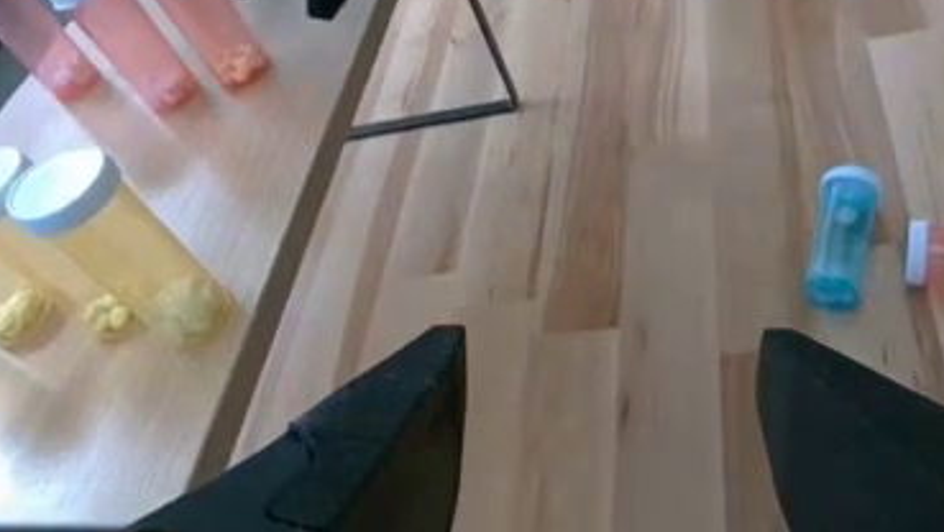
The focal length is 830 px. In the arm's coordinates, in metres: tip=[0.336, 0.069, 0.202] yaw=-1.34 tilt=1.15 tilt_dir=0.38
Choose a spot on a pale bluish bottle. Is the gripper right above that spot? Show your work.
Pale bluish bottle: pixel (850, 190)
Going straight down, the gripper lands: below the picture
Error right in the picture ~ 0.065 m
Error up in the picture ~ 0.203 m
Picture right, in the arm's axes = (cos(yaw), sin(yaw)) = (cos(-1.34), sin(-1.34)) = (0.229, -0.973)
Picture up, in the arm's axes = (-sin(yaw), cos(yaw)) = (0.973, 0.229)
Move = error right * picture right + error up * picture up = 0.065 * (0.229, -0.973) + 0.203 * (0.973, 0.229) = (0.212, -0.017) m
Goal = tip + move = (0.336, 0.069) + (0.212, -0.017) = (0.548, 0.052) m
Distance to move = sqrt(0.212**2 + (-0.017)**2) = 0.213 m
Lined up (within 0.02 m)? 0.213 >= 0.02, so no
